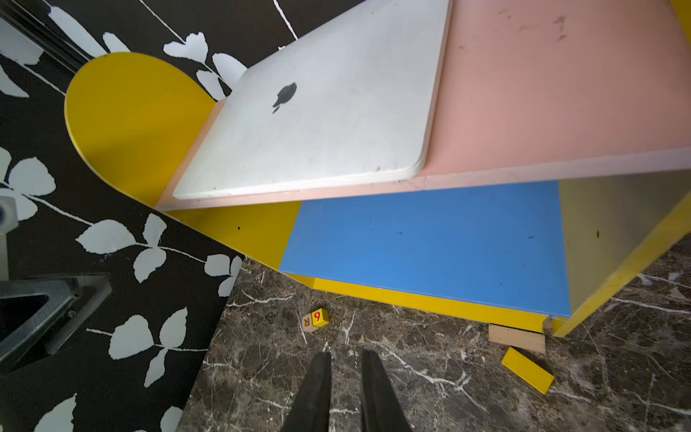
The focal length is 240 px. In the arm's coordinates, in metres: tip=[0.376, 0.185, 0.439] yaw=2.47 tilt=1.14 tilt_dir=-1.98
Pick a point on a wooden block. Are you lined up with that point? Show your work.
Wooden block: pixel (509, 336)
Spot straight below the gripper: (474, 393)
Gap right in the picture: about 0.075 m
Gap up in the picture: about 0.071 m
Picture right, in the arm's axes = (cos(yaw), sin(yaw)) = (cos(2.47), sin(2.47)) = (-0.783, 0.622)
Picture up, in the arm's axes = (-sin(yaw), cos(yaw)) = (-0.622, -0.783)
Move = gap right * picture right + gap up * picture up = 0.075 * (-0.783, 0.622) + 0.071 * (-0.622, -0.783) = (-0.103, -0.009) m
Goal = tip + move = (0.376, 0.185) + (-0.103, -0.009) = (0.273, 0.176) m
Distance to move = sqrt((-0.103)^2 + (-0.009)^2) = 0.103 m
Lined up (within 0.02 m)? 0.103 >= 0.02, so no
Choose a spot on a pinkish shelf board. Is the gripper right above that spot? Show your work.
Pinkish shelf board: pixel (565, 98)
Spot straight below the gripper: (474, 393)
Gap right in the picture: about 0.113 m
Gap up in the picture: about 0.099 m
Picture right, in the arm's axes = (cos(yaw), sin(yaw)) = (cos(2.47), sin(2.47)) = (-0.783, 0.622)
Picture up, in the arm's axes = (-sin(yaw), cos(yaw)) = (-0.622, -0.783)
Move = gap right * picture right + gap up * picture up = 0.113 * (-0.783, 0.622) + 0.099 * (-0.622, -0.783) = (-0.150, -0.007) m
Goal = tip + move = (0.376, 0.185) + (-0.150, -0.007) = (0.226, 0.178) m
Distance to move = sqrt((-0.150)^2 + (-0.007)^2) = 0.150 m
Lined up (within 0.02 m)? 0.150 >= 0.02, so no
